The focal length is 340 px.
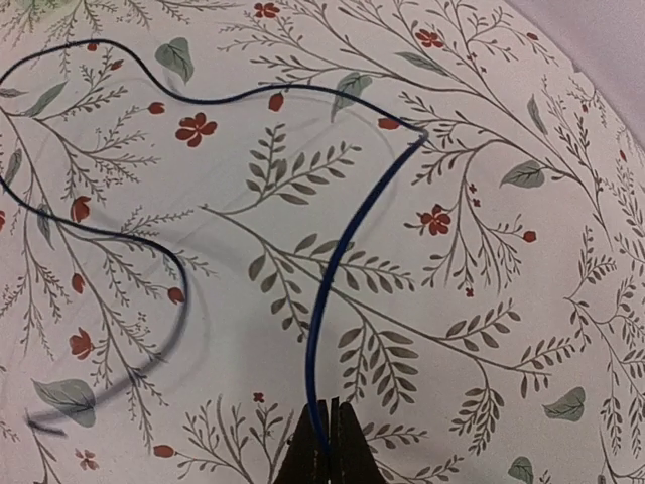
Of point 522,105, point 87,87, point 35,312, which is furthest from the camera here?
point 522,105

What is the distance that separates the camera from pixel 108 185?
0.404 feet

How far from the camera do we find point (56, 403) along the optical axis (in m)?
0.100

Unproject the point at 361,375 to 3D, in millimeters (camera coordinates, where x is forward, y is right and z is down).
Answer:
(120, 14, 50)

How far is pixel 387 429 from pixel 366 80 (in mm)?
151

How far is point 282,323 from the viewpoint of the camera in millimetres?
121

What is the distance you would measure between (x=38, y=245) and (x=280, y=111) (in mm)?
122

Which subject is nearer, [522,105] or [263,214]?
[263,214]

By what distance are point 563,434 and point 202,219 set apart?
19.5 centimetres

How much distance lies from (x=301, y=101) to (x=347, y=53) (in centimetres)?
3.8

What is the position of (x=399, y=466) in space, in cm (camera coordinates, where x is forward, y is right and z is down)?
(11.3, 3.0, 8.9)

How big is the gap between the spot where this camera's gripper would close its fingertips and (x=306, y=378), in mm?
25

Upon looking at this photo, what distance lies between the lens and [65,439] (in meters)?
0.097

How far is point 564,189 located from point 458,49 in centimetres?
9.7

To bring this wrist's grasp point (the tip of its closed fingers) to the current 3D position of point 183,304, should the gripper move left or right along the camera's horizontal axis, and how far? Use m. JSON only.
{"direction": "left", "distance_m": 0.053}

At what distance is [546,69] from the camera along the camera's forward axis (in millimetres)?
173

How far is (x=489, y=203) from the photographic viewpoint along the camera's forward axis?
14.3cm

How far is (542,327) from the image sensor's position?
0.436 feet

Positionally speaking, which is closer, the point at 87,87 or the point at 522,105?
the point at 87,87

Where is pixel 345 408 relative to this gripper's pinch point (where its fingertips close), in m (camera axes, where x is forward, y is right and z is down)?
(-0.009, 0.004, -0.007)

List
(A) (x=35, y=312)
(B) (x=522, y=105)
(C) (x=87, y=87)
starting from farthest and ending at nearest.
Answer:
(B) (x=522, y=105) > (C) (x=87, y=87) > (A) (x=35, y=312)

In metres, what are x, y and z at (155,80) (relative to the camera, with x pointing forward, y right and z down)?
(0.136, -0.079, -0.075)

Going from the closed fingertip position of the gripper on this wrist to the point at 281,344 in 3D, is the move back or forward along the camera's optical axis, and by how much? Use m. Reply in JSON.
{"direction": "forward", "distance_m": 0.025}

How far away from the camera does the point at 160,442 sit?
10.4cm

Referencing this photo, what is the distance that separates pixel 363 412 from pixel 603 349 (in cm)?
13.6

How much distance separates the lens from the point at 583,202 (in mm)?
152
